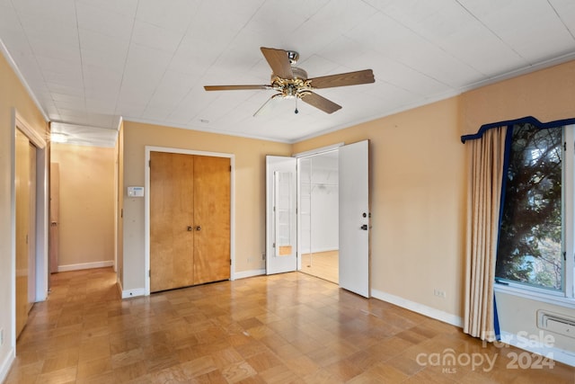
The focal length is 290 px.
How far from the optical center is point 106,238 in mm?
6117

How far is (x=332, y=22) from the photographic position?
6.34 feet

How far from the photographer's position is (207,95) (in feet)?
10.8

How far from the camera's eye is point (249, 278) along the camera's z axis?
5.08 m

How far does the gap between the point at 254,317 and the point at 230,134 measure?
9.98 ft

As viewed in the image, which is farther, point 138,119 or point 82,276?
point 82,276

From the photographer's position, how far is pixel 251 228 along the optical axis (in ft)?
17.2

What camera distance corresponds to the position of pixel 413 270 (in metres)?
3.57

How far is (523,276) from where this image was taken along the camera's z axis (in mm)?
2750

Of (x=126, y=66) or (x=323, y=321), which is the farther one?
(x=323, y=321)

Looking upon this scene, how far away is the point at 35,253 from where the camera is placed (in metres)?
3.92

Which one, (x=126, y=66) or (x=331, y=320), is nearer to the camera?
(x=126, y=66)

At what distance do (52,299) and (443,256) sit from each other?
522 cm

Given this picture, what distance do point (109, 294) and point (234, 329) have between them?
2.39 metres

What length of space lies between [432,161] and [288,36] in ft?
7.44

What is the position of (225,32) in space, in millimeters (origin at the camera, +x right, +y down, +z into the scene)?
(-449, -1144, 2066)

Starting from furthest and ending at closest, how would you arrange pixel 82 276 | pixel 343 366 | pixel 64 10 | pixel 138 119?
pixel 82 276 → pixel 138 119 → pixel 343 366 → pixel 64 10

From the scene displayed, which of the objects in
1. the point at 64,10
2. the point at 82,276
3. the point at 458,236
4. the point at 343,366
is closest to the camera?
the point at 64,10

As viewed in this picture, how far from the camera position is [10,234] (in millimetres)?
2502

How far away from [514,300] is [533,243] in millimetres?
574

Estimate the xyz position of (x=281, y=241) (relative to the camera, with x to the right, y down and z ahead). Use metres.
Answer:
(-0.11, 0.94, 5.45)

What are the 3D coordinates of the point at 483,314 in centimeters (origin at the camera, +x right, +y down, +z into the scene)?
(192, 120, 282)

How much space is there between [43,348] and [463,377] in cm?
371
